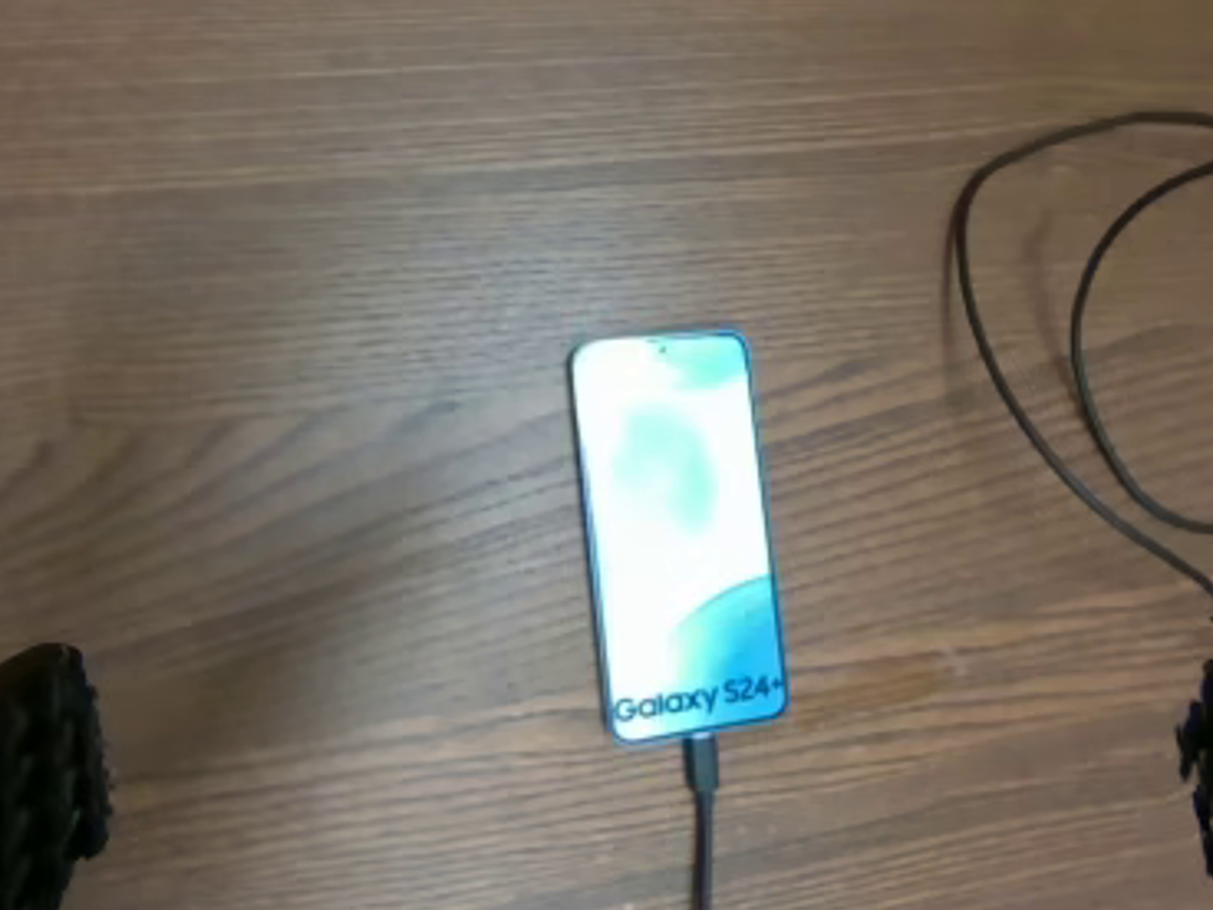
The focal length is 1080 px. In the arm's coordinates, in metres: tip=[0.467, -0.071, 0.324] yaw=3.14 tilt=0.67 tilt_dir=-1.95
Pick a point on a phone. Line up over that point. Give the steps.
Phone: at (660, 387)
Where the gripper would land: (367, 545)
Offset right in the image ~ 0.113 m
Offset up in the image ~ 0.063 m
Image right, in the arm's axes = (cos(yaw), sin(yaw)) = (cos(3.14), sin(3.14)) = (-1.000, 0.002)
Image up, in the arm's axes = (-sin(yaw), cos(yaw)) = (-0.002, -1.000)
Move = offset right * image right + offset up * image up = 0.113 * (-1.000, 0.002) + 0.063 * (-0.002, -1.000) = (-0.113, -0.063) m
Target = tip + move = (0.467, -0.071) + (-0.113, -0.063) = (0.354, -0.134) m
Distance to move = sqrt((-0.113)**2 + (-0.063)**2) = 0.129 m
Lined up to begin with (within 0.02 m)? 0.129 >= 0.02, so no
